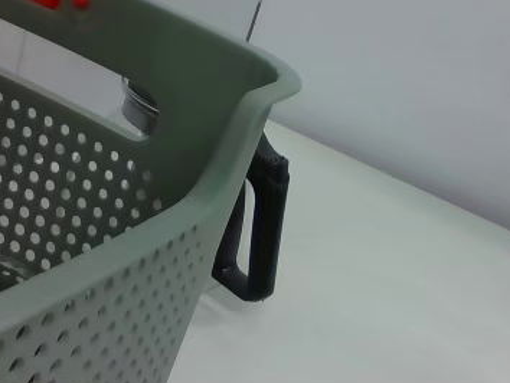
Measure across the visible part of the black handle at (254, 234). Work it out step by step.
Actual size ≈ 9.4 cm
Endpoints: (238, 297), (275, 152)
Size in pixels = √((275 - 238)² + (297 - 152)²) = 150 px
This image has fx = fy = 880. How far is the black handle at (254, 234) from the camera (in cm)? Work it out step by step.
Distance = focal length × actual size / size in pixels = 880 × 9.4 / 150 = 55.1 cm
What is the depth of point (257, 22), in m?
0.96
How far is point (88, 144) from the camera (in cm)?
42.4
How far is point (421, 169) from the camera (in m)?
0.93
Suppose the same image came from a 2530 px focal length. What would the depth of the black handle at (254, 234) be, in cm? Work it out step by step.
Distance = focal length × actual size / size in pixels = 2530 × 9.4 / 150 = 158.5 cm
